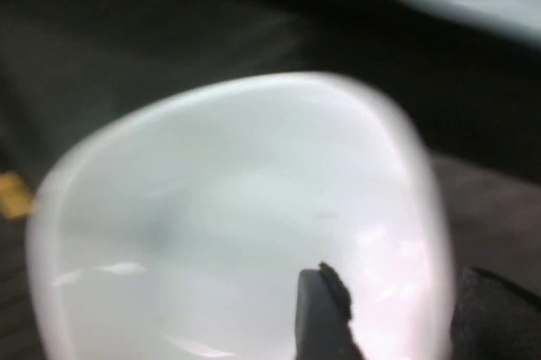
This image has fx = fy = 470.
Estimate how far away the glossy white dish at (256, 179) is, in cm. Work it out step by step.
Actual size ~ 15.9 cm
Edge pixels: (32, 216), (441, 216)
Size in the image = 441 - 32 = 409 px
Depth = focal length * actual size / size in the image = 470 * 15.9 / 409 = 18.3 cm
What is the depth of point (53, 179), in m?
0.193
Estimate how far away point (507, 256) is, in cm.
16.9
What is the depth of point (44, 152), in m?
0.193
